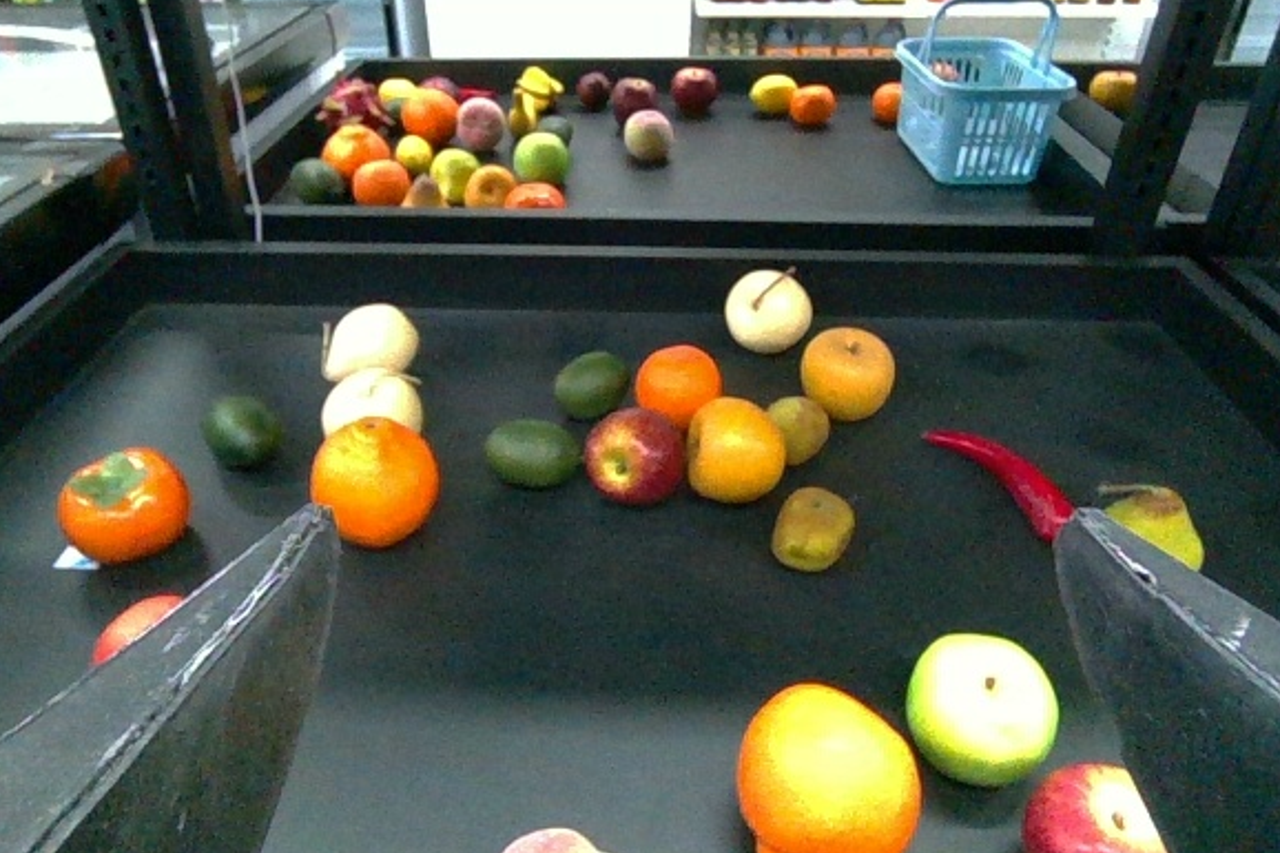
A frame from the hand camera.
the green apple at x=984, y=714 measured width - 85 mm
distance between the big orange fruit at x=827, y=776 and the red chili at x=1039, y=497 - 379 mm
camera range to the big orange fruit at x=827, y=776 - 452 mm
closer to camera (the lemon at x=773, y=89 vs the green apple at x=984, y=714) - The green apple
